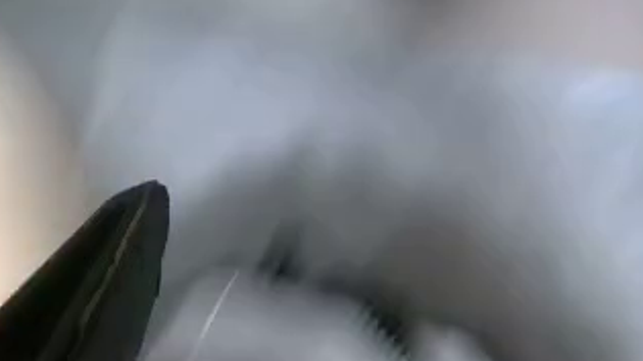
| front-most of pixel <278, 39>, pixel <580, 345> | pixel <580, 345> |
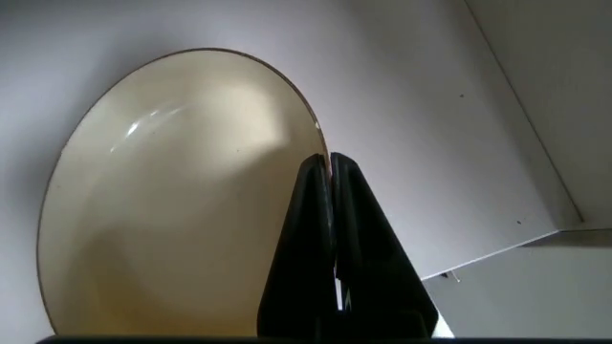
| front-most of pixel <179, 169>, pixel <52, 163> | pixel <179, 169> |
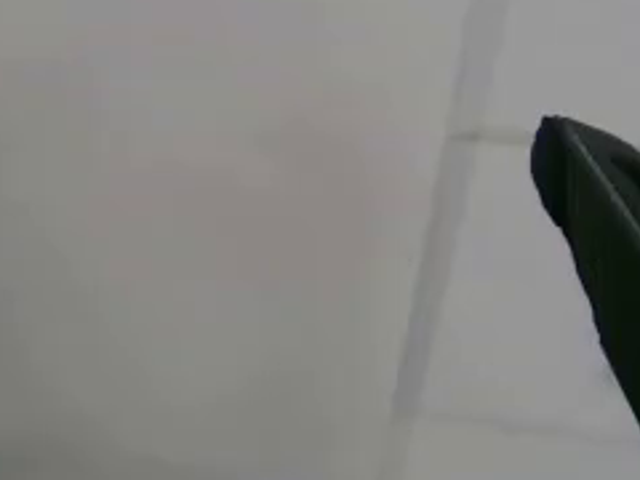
| front-most of pixel <201, 249>, pixel <281, 433> | pixel <201, 249> |
